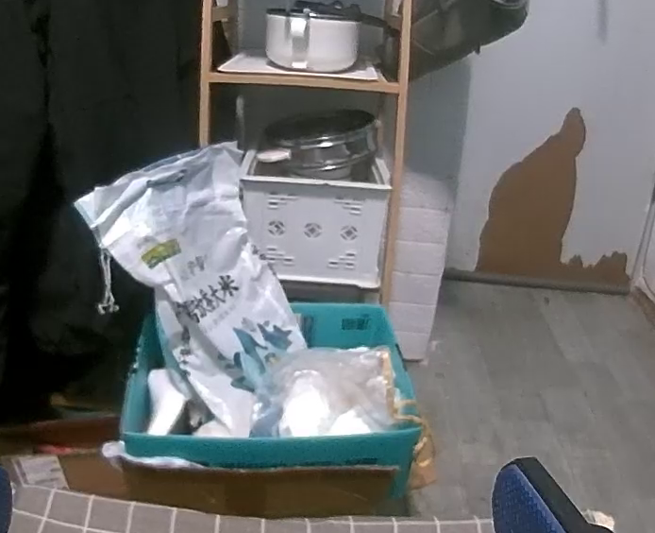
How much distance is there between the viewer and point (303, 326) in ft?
2.85

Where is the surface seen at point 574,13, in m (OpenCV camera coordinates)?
(0.730, -0.729, 1.472)

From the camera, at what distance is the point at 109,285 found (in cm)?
65.2

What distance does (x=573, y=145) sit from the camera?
65.04 inches

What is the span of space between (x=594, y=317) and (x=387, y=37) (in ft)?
3.90

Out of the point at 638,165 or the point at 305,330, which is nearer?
the point at 305,330

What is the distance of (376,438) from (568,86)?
1348 mm

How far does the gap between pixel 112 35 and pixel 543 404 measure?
1.18 m

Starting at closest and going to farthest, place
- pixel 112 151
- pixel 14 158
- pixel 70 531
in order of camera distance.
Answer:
pixel 70 531 → pixel 14 158 → pixel 112 151

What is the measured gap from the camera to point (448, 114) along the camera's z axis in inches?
44.93

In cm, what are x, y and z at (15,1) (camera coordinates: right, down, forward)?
(-37.3, -33.7, 59.3)

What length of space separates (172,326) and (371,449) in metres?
0.28

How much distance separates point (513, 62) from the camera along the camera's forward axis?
1.54m

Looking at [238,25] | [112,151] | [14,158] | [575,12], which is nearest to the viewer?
[14,158]

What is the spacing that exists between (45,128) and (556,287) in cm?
165.8

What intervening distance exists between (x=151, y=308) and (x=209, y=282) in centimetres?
12.4

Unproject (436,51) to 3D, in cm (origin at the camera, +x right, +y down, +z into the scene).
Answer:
(18.0, -34.2, 88.0)

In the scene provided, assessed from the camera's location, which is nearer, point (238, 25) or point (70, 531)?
point (70, 531)

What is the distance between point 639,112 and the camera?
159.7cm

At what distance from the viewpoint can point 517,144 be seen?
1.65m

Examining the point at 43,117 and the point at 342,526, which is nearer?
the point at 342,526

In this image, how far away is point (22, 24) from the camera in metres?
0.60

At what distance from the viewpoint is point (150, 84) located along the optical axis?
786 mm
